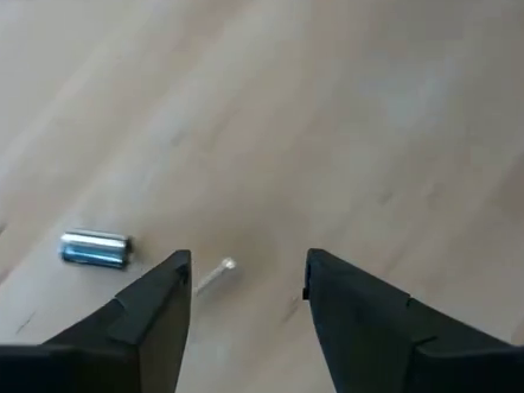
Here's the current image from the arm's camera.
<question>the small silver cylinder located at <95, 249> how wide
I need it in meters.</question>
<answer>0.015 m</answer>
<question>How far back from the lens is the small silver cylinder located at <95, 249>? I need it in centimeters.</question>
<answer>17.0 cm</answer>
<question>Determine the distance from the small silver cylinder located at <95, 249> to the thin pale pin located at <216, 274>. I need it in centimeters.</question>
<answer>5.5 cm</answer>
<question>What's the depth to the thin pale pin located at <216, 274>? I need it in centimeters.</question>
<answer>16.8 cm</answer>
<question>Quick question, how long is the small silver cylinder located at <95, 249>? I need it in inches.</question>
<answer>1.3 in</answer>
